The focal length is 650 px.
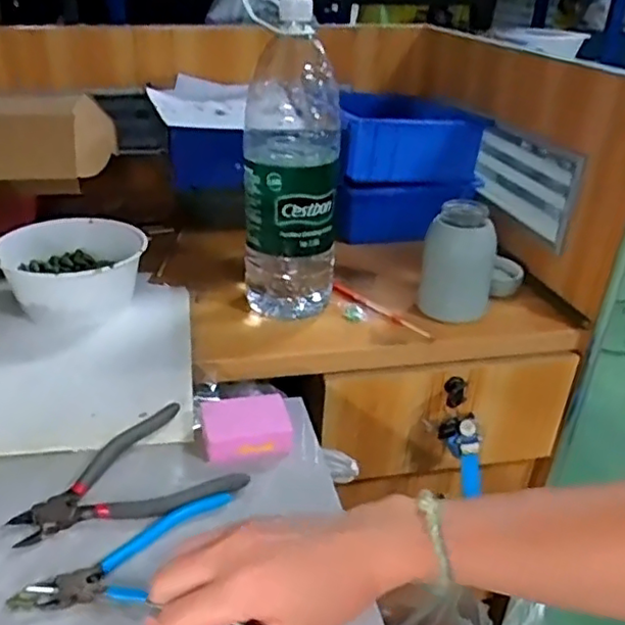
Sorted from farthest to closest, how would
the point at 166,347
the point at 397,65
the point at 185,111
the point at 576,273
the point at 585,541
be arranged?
the point at 397,65, the point at 185,111, the point at 576,273, the point at 166,347, the point at 585,541

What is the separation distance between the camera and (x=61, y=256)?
785mm

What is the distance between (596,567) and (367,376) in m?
0.358

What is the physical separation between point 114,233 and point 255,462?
1.291 feet

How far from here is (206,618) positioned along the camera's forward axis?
1.087 feet

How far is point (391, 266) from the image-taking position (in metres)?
0.898

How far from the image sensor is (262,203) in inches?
27.03

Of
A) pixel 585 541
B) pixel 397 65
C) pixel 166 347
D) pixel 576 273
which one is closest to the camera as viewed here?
pixel 585 541

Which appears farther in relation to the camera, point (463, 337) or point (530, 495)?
point (463, 337)

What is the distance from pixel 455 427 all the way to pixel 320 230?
0.876 ft

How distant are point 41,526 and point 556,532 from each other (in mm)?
351

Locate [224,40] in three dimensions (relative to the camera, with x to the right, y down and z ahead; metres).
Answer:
(-0.148, -0.451, 1.081)

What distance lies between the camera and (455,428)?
735 mm

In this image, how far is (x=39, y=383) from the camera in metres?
0.616

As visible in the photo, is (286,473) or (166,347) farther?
(166,347)

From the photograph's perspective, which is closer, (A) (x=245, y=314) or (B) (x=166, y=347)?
(B) (x=166, y=347)

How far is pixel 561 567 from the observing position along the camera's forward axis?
37.2 cm

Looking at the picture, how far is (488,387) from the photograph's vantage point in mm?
741

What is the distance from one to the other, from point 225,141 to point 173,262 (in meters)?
0.171

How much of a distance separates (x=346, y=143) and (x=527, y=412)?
1.384 ft

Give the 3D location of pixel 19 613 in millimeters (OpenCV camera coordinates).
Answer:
(-189, 195, 401)

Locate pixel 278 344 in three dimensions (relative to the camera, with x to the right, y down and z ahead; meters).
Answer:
(-0.038, 0.035, 0.704)

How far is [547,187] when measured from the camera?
0.837m
